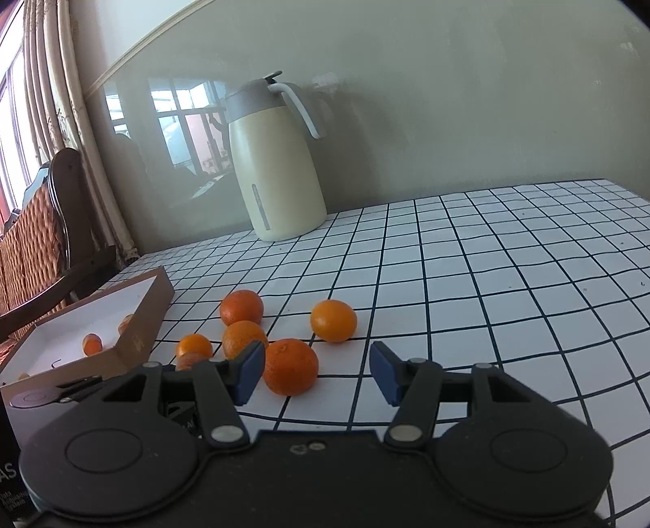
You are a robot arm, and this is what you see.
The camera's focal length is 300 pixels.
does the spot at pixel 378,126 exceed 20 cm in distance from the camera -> Yes
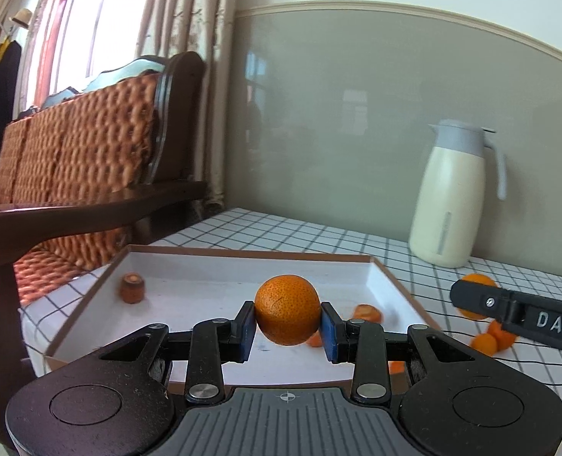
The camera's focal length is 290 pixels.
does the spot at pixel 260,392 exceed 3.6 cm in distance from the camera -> Yes
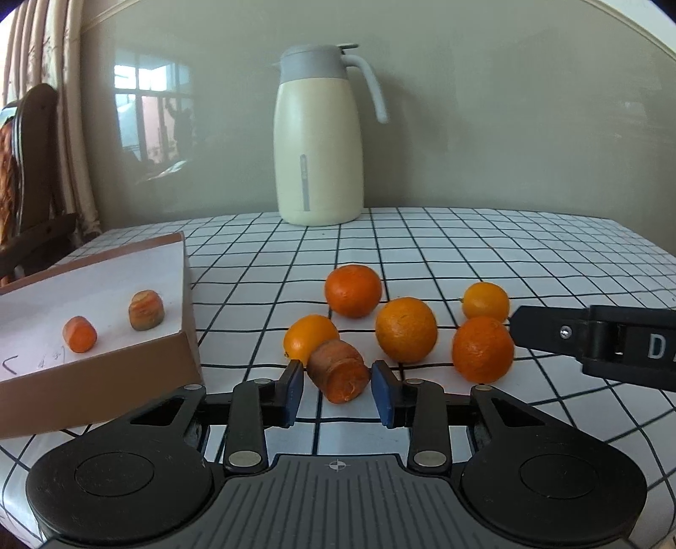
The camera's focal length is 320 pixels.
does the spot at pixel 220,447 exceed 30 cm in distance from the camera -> No
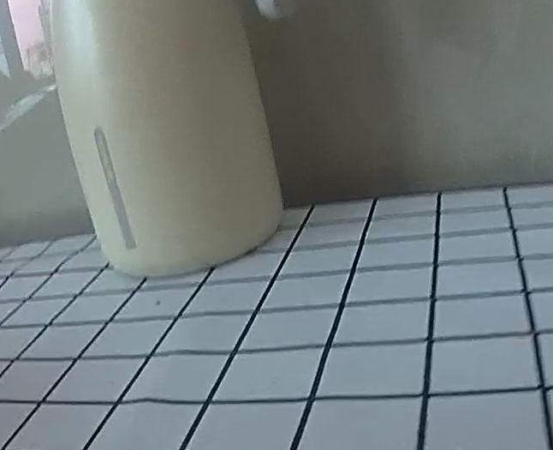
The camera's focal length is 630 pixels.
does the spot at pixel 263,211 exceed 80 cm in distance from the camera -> No
